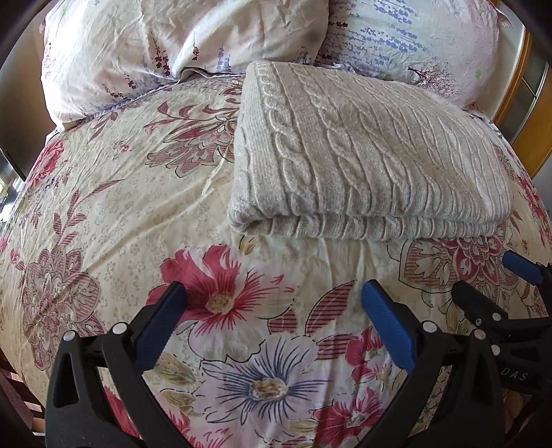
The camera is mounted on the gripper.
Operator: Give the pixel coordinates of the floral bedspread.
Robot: (114, 207)
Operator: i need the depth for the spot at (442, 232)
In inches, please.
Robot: ~4.9 inches.
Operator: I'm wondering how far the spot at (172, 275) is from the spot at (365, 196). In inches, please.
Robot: ~4.6 inches.
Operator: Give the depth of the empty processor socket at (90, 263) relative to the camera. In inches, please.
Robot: Empty processor socket not visible.
